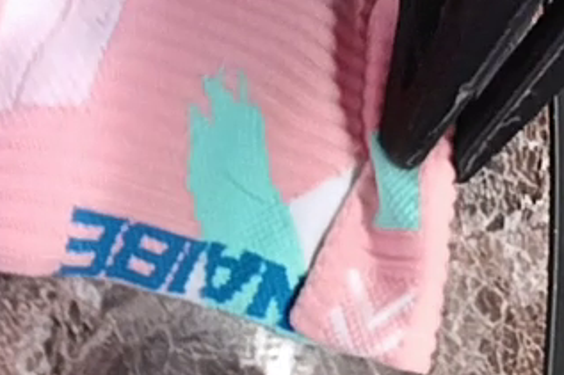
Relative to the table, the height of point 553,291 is 0 cm.
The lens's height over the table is 13 cm.
